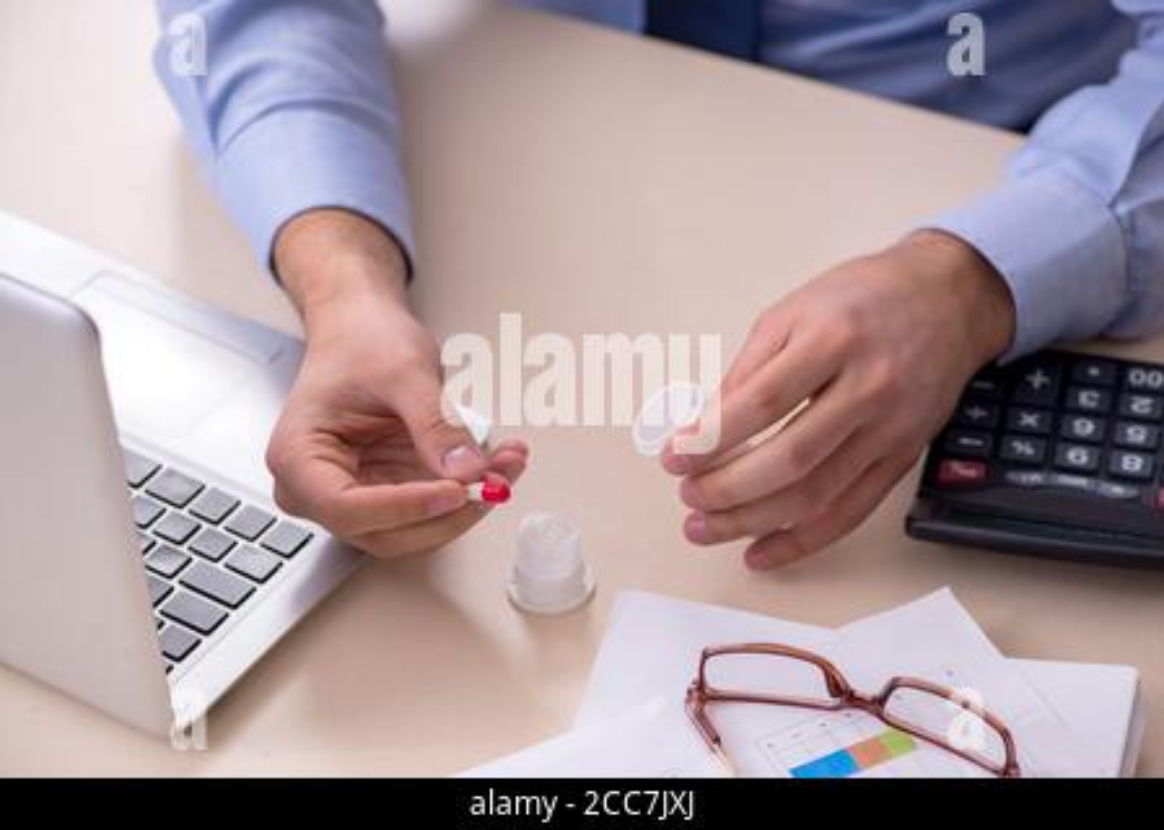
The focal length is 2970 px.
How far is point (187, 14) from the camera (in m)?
1.567
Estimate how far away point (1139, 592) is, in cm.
131.1
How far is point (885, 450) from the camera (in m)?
1.339
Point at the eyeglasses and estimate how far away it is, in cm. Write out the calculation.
Position in the image: (838, 693)
Opposite edges: (698, 673), (1012, 737)
Size in the image = √((1012 − 698)² + (737 − 673)²) = 320 px
Physical size ≈ 13.5 cm
Distance = focal length × physical size ÷ size in the image = 2970 × 13.5 ÷ 320 = 125.3 cm
